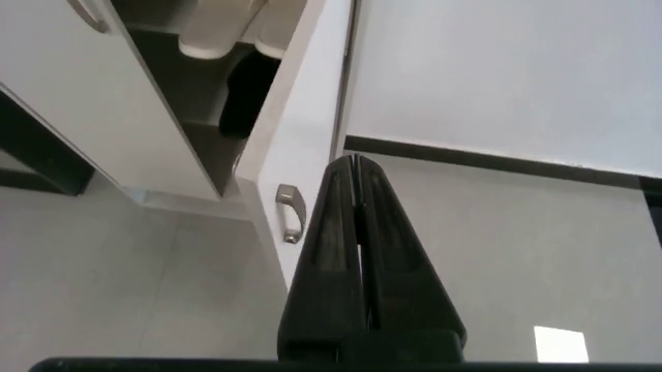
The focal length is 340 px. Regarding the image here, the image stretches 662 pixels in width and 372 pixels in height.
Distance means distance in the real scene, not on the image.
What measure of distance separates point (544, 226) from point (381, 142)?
556mm

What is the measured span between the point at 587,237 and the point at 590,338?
28.7 centimetres

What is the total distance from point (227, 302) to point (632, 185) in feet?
4.18

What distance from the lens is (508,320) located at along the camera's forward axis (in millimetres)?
911

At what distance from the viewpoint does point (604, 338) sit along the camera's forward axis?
906 millimetres

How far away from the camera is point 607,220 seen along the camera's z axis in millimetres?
1021

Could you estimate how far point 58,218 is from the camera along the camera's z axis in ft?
3.26

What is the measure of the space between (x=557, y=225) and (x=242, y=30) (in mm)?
1037

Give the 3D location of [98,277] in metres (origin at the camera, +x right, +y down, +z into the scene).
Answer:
(-0.629, 0.258, 0.933)

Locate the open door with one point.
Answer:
[295,123]

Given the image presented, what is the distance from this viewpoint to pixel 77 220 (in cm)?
99.6

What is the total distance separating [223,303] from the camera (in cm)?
91.8

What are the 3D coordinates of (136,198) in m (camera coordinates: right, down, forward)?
(-0.565, 0.044, 1.003)

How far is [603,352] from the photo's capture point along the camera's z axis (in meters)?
0.89

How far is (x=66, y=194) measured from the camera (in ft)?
3.26
